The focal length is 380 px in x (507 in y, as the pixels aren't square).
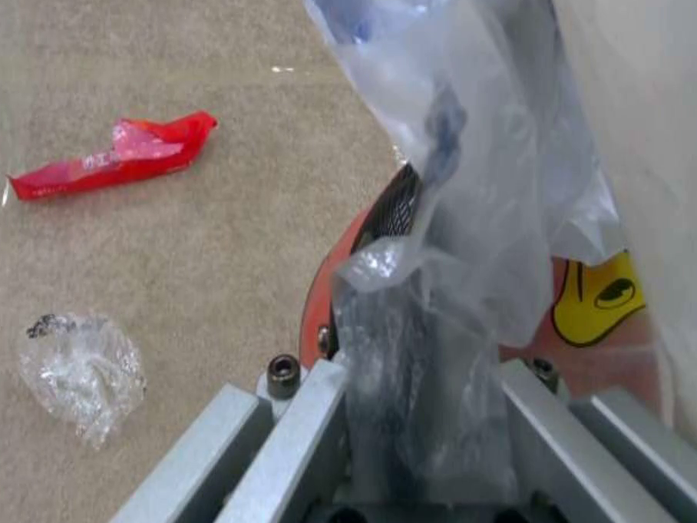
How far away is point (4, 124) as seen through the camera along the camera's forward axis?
1.487 ft

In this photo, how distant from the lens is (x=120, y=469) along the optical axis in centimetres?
36.6

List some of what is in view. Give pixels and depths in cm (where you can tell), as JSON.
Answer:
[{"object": "red bin wall", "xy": [320, 305]}, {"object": "red wrapper", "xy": [113, 158], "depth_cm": 45.5}]

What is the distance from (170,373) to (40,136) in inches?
11.18

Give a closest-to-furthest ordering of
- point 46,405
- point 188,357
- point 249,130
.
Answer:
point 46,405 < point 188,357 < point 249,130

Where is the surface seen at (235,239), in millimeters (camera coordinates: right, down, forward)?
(-146, -22, 485)

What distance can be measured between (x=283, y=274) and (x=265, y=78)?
10.47 inches

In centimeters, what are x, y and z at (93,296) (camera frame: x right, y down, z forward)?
(-28.0, 2.8, 41.1)

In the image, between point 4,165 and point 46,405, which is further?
point 4,165

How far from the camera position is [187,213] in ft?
1.569

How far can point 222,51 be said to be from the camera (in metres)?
0.600

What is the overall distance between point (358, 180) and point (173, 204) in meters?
0.262

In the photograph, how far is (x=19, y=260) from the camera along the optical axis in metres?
0.401

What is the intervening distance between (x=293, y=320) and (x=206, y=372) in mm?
109

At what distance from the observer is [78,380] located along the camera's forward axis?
1.181ft

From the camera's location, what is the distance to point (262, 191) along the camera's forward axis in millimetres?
525

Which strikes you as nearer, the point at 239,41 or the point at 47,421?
the point at 47,421

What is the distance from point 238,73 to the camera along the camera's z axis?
1.942 ft
